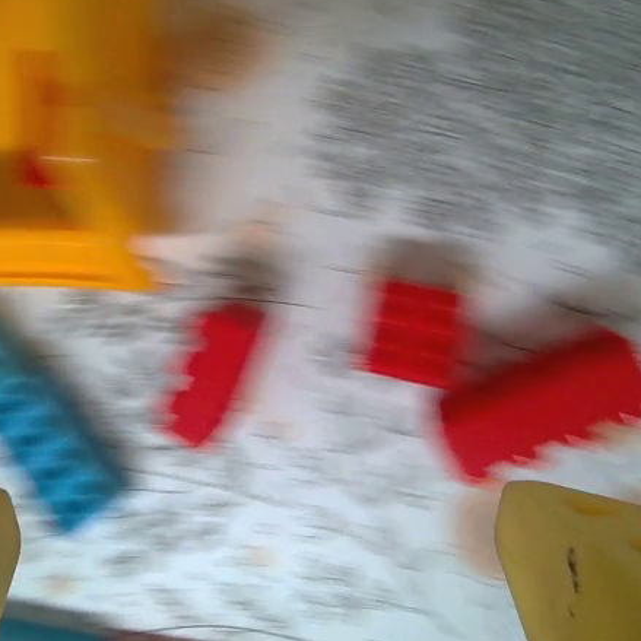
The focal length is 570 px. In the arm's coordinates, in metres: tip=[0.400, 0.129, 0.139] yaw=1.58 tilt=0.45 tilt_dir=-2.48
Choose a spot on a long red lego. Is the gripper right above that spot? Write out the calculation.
Long red lego: pixel (587, 381)
Where the gripper would land: (346, 363)
Gap right in the picture ≈ 0.075 m
Gap up in the picture ≈ 0.000 m
Picture right, in the arm's axes = (cos(yaw), sin(yaw)) = (cos(1.58), sin(1.58)) = (-0.009, 1.000)
Picture up, in the arm's axes = (-sin(yaw), cos(yaw)) = (-1.000, -0.009)
Move = gap right × picture right + gap up × picture up = 0.075 × (-0.009, 1.000) + 0.000 × (-1.000, -0.009) = (-0.001, 0.075) m
Target = tip + move = (0.400, 0.129) + (-0.001, 0.075) = (0.399, 0.204) m
Distance to move = √((-0.001)² + 0.075²) = 0.075 m
Lined up (within 0.02 m)? 0.075 ≥ 0.02, so no
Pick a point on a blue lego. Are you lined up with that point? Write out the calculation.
Blue lego: pixel (6, 390)
Where the gripper would land: (346, 363)
Gap right in the picture ≈ -0.133 m
Gap up in the picture ≈ -0.012 m
Picture right, in the arm's axes = (cos(yaw), sin(yaw)) = (cos(1.58), sin(1.58)) = (-0.009, 1.000)
Picture up, in the arm's axes = (-sin(yaw), cos(yaw)) = (-1.000, -0.009)
Move = gap right × picture right + gap up × picture up = -0.133 × (-0.009, 1.000) + (-0.012) × (-1.000, -0.009) = (0.013, -0.133) m
Target = tip + move = (0.400, 0.129) + (0.013, -0.133) = (0.413, -0.004) m
Distance to move = √(0.013² + (-0.133)²) = 0.134 m
Lined up (within 0.02 m)? 0.134 ≥ 0.02, so no
